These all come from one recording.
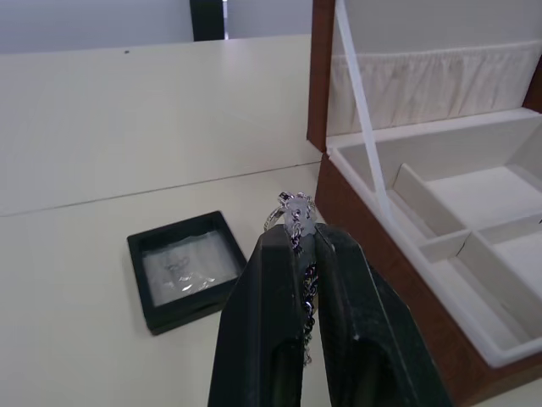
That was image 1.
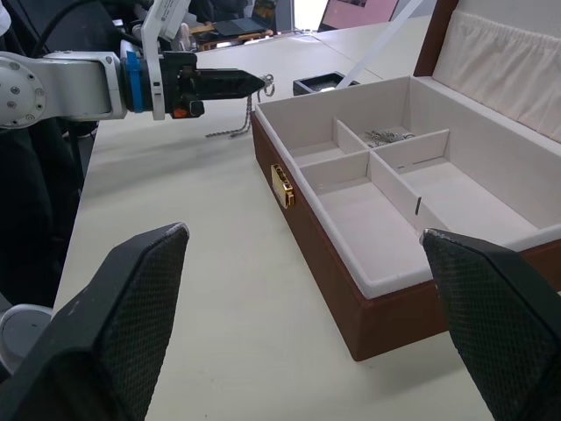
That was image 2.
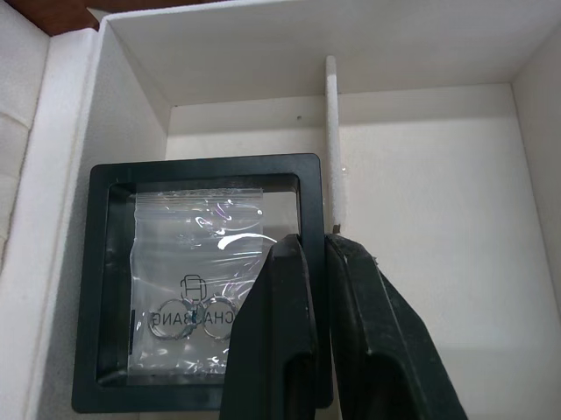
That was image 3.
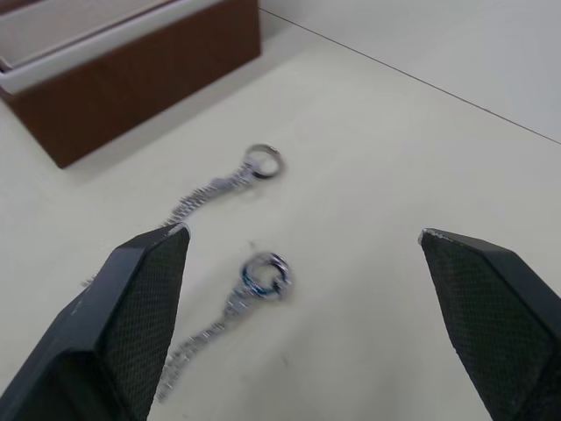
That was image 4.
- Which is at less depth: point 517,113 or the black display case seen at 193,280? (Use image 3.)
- The black display case seen at 193,280
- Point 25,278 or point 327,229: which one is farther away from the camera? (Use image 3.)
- Point 327,229
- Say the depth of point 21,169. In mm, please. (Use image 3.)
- 113 millimetres
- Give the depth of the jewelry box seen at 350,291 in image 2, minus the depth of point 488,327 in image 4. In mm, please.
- 88 millimetres
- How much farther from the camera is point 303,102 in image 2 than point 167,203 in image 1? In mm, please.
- 43 millimetres
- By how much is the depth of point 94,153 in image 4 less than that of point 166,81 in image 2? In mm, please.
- 106 millimetres
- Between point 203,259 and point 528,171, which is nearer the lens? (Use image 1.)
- Point 203,259
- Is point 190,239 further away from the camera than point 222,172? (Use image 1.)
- No
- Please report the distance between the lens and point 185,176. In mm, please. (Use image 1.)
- 302 millimetres
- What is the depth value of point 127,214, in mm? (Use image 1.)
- 263 millimetres
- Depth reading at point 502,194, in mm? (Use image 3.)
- 131 millimetres
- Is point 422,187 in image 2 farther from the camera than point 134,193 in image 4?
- Yes
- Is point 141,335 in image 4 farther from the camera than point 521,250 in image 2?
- No
